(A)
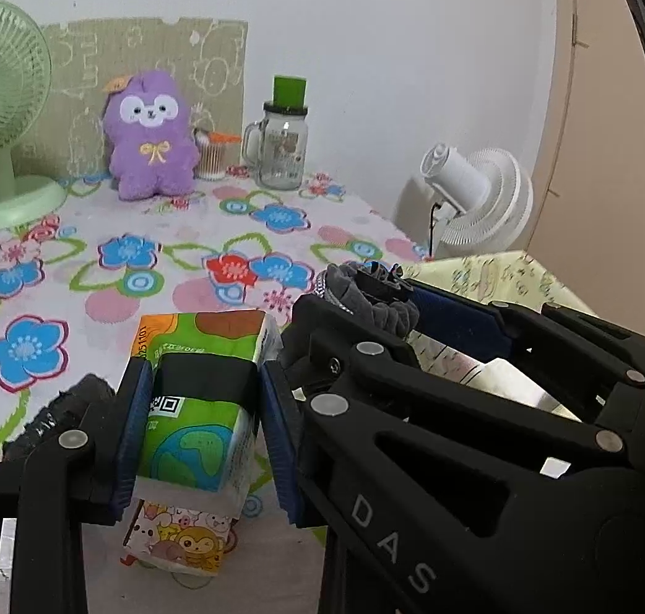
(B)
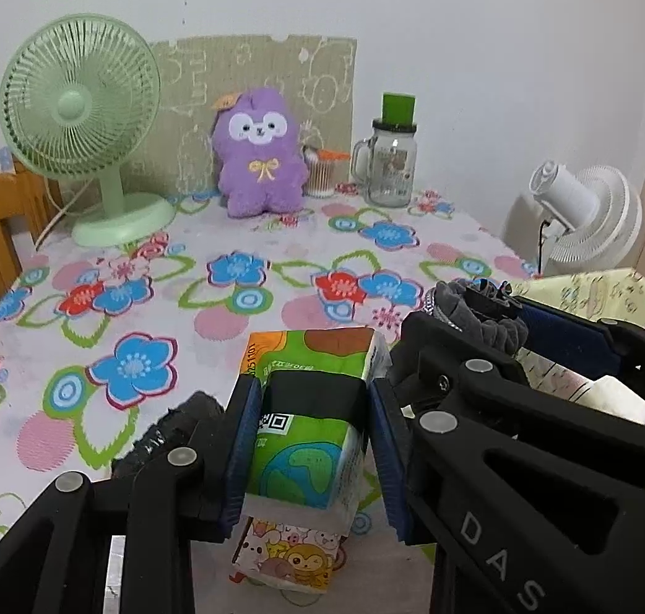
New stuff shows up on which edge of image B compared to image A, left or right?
left
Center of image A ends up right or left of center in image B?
right
